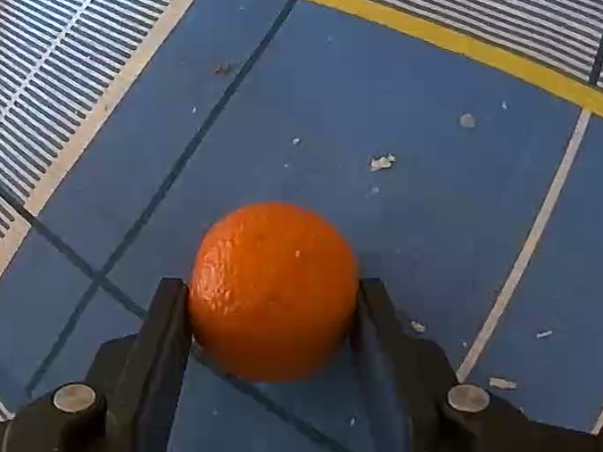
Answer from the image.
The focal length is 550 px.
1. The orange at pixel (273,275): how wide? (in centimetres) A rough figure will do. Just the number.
3
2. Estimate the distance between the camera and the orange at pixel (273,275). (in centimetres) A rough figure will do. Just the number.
10
